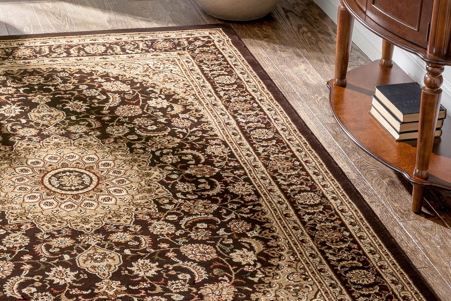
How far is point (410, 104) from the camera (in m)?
3.219
